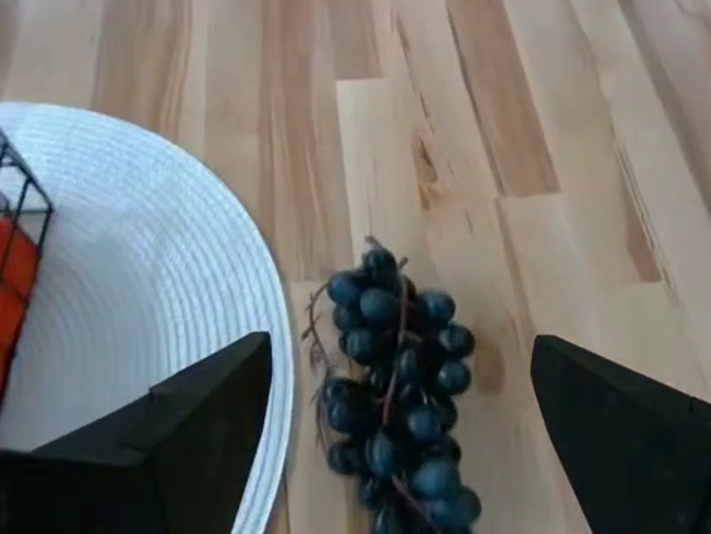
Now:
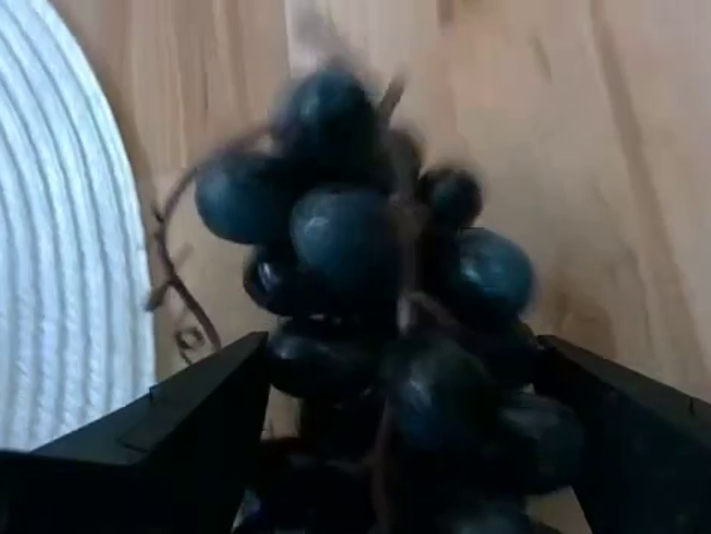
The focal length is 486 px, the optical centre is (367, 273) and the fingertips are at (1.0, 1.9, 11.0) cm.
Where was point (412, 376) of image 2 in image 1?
[404, 357]
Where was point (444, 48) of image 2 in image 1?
[424, 221]
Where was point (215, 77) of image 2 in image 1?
[316, 238]
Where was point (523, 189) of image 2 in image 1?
[459, 284]
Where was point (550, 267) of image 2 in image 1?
[473, 324]
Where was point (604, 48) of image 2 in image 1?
[502, 221]
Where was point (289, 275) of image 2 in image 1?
[357, 318]
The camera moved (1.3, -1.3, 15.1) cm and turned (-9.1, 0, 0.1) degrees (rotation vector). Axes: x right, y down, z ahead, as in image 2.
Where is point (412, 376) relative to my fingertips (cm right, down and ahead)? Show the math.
In image 1: (404, 357)
Lens distortion: small
Without the rotation = (404, 357) rotated by (9.1, 0, -0.1) degrees = (404, 279)
Parallax in y = 279 − 376 = -97 px
Pixels from centre = 279 − 273 = 6 px
Depth = (focal length × move down − pixels from centre × move ahead) / parallax = (486 × (-1.3) − 6 × 15.1) / (-97) = (-631.8 − 90.6) / (-97) = -722.4 / (-97) = 7.4 cm
Right of the camera = (x − centre x) × depth / focal length = (412 − 367) × 7.4 / 486 = 0.7 cm
Down from the camera = (y − centre y) × depth / focal length = (376 − 273) × 7.4 / 486 = 1.6 cm
Offset = (right, down, depth) − fingertips = (0.7, 1.6, 7.4) − (1.0, 1.9, 11.0) = (-0.3, -0.3, -3.6) cm
Would the fingertips close on that exact spot? maybe
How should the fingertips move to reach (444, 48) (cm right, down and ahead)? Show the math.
In image 1: (424, 221)
Lens distortion: small
Without the rotation = (424, 221) rotated by (9.1, 0, -0.1) degrees = (426, 141)
Parallax in y = 141 − 48 = 93 px
Pixels from centre = 141 − 273 = -132 px
Depth = (focal length × move down − pixels from centre × move ahead) / parallax = (486 × (-1.3) − (-132) × 15.1) / 93 = (-631.8 − (-1993.2)) / 93 = 1361.4 / 93 = 14.6 cm
Right of the camera = (x − centre x) × depth / focal length = (444 − 367) × 14.6 / 486 = 2.3 cm
Down from the camera = (y − centre y) × depth / focal length = (48 − 273) × 14.6 / 486 = -6.8 cm
Offset = (right, down, depth) − fingertips = (2.3, -6.8, 14.6) − (1.0, 1.9, 11.0) = (1.3, -8.7, 3.6) cm
Would the fingertips close on that exact spot? no
